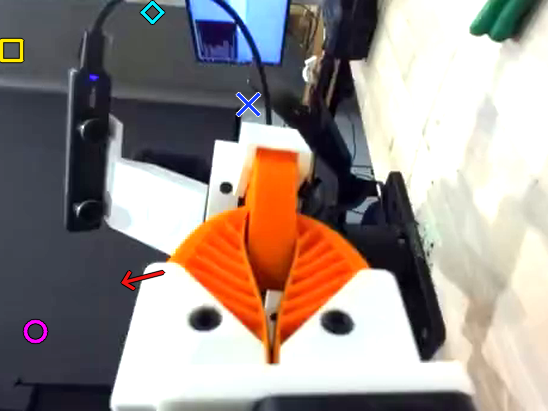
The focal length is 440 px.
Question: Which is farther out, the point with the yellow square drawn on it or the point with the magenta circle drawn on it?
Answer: The point with the yellow square drawn on it is further away.

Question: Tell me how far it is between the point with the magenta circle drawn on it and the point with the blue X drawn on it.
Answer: Roughly 7 ft.

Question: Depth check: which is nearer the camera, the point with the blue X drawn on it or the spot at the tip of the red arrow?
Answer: Should be the spot at the tip of the red arrow.

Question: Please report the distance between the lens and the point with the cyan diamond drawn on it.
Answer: The point with the cyan diamond drawn on it sits about 10 ft away.

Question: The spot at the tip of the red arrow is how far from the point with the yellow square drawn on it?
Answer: About 7 ft.

